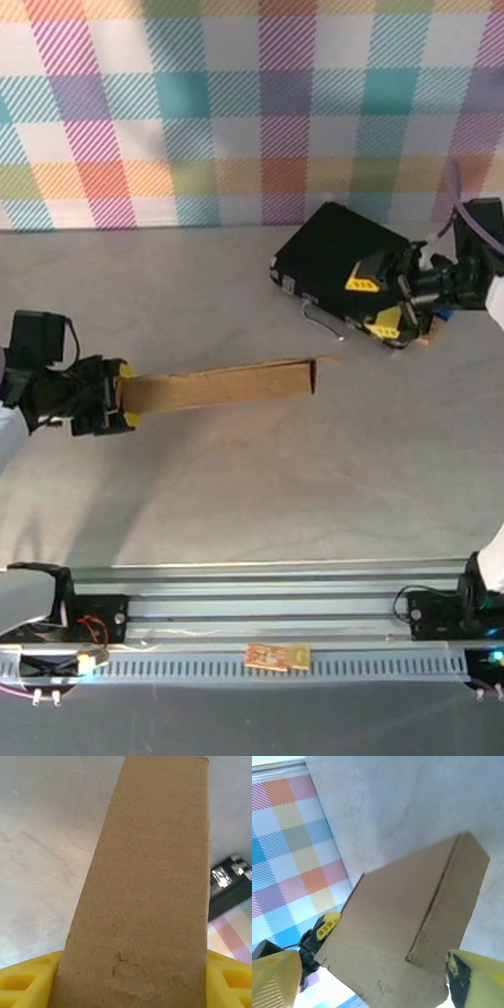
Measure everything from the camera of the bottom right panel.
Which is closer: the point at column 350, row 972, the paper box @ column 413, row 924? paper box @ column 413, row 924
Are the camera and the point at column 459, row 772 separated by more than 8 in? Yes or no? yes
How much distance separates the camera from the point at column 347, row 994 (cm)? 88.1
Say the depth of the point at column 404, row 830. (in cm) 41.4
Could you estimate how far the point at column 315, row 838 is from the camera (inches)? 31.7
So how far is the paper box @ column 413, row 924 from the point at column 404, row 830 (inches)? 10.0
